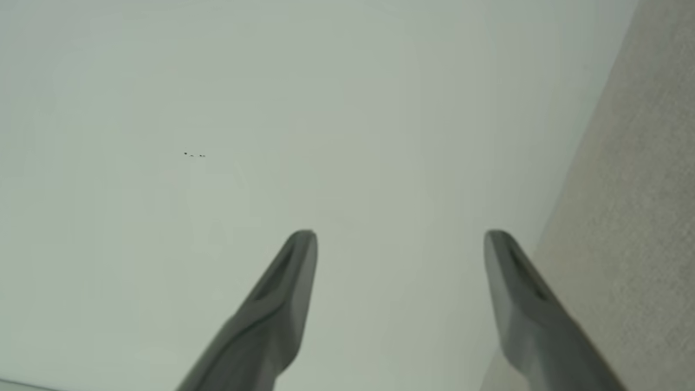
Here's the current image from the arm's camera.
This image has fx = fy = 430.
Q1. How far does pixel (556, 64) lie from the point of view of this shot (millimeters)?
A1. 517

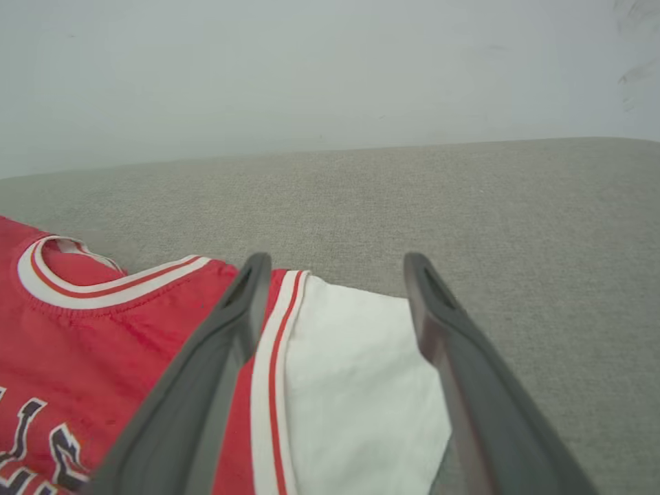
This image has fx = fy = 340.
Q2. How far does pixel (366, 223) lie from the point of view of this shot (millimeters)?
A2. 293

